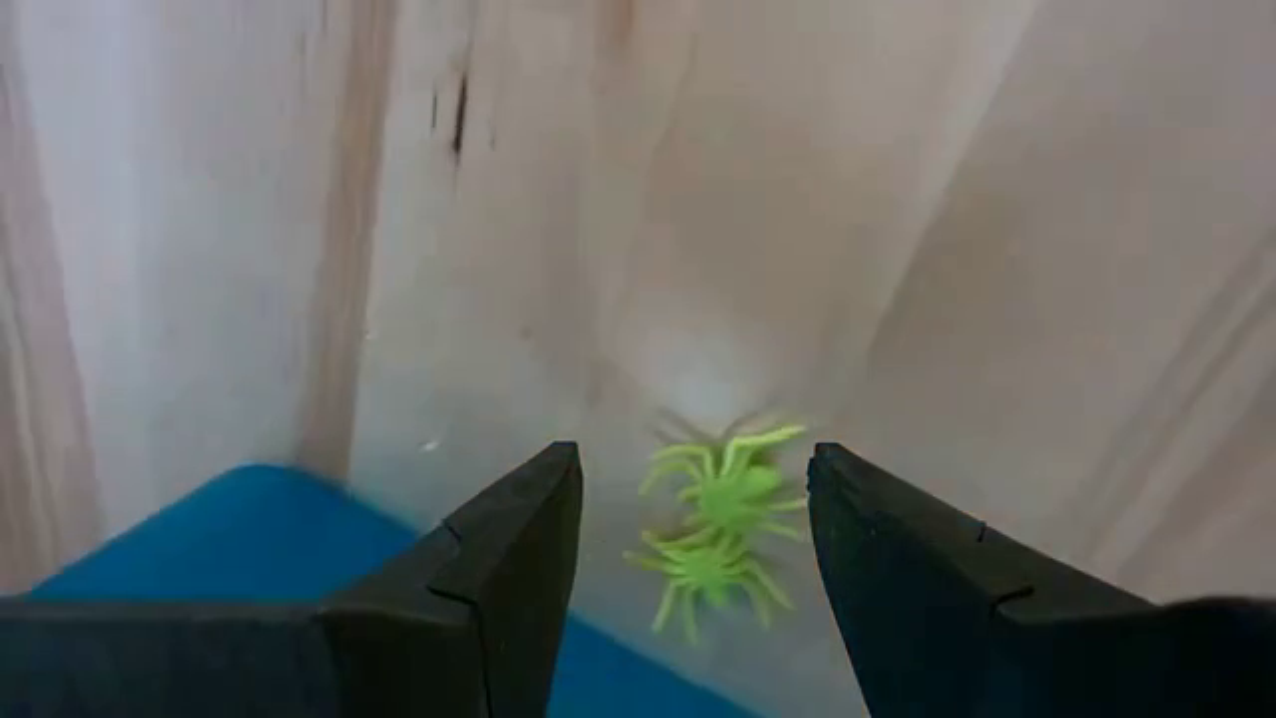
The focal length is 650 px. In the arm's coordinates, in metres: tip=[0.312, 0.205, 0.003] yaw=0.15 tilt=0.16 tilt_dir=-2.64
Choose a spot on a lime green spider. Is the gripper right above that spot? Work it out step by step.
Lime green spider: at (732, 475)
Where the gripper would land: (706, 439)
Gap right in the image: about 0.006 m
Gap up in the image: about -0.008 m
Image right, in the arm's axes = (cos(yaw), sin(yaw)) = (cos(0.15), sin(0.15)) = (0.989, 0.149)
Image up, in the arm's axes = (-sin(yaw), cos(yaw)) = (-0.149, 0.989)
Move = gap right * image right + gap up * image up = 0.006 * (0.989, 0.149) + (-0.008) * (-0.149, 0.989) = (0.007, -0.007) m
Target = tip + move = (0.312, 0.205) + (0.007, -0.007) = (0.319, 0.198) m
Length of the move = sqrt(0.007^2 + (-0.007)^2) = 0.010 m
Lined up (within 0.02 m)? 0.010 < 0.02, so yes
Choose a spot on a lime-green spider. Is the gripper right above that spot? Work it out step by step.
Lime-green spider: at (706, 569)
Where the gripper would land: (706, 439)
Gap right in the image: about 0.001 m
Gap up in the image: about -0.032 m
Image right, in the arm's axes = (cos(yaw), sin(yaw)) = (cos(0.15), sin(0.15)) = (0.989, 0.149)
Image up, in the arm's axes = (-sin(yaw), cos(yaw)) = (-0.149, 0.989)
Move = gap right * image right + gap up * image up = 0.001 * (0.989, 0.149) + (-0.032) * (-0.149, 0.989) = (0.006, -0.031) m
Target = tip + move = (0.312, 0.205) + (0.006, -0.031) = (0.318, 0.174) m
Length of the move = sqrt(0.006^2 + (-0.031)^2) = 0.032 m
Lined up (within 0.02 m)? 0.032 >= 0.02, so no
